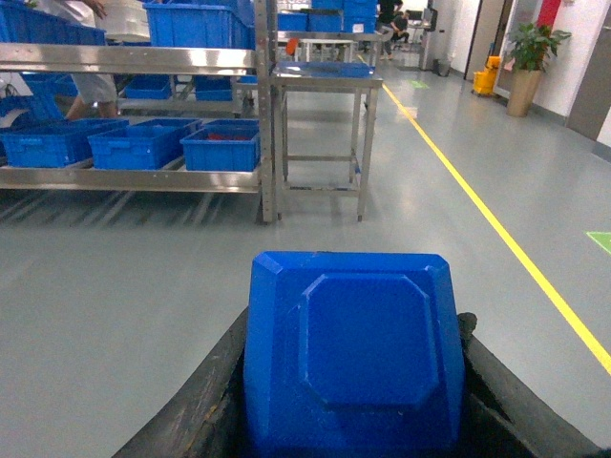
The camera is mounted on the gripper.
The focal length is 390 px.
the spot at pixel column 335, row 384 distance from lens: 0.07 metres
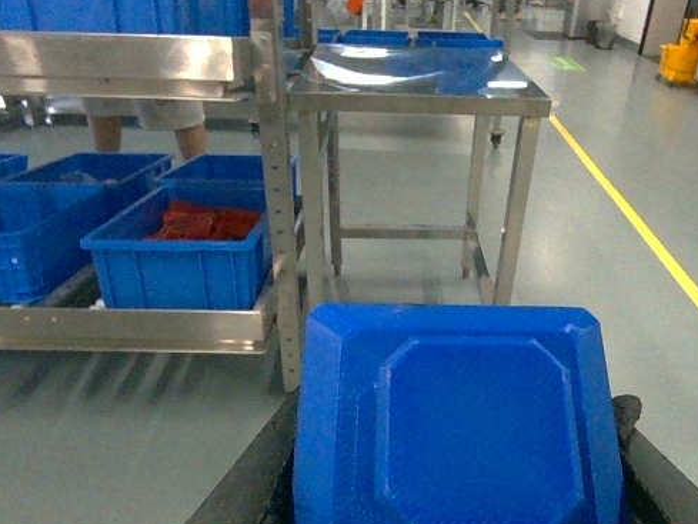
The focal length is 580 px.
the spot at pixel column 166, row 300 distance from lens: 1.28 metres
